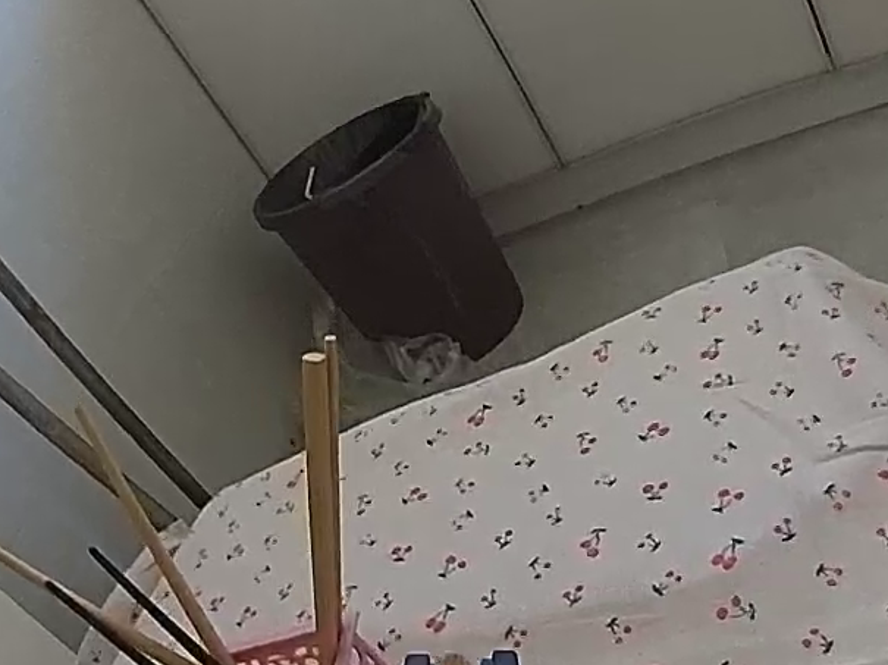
[request] How about the dark bin at (375, 206), does it exceed 97 mm across?
[reply] Yes.
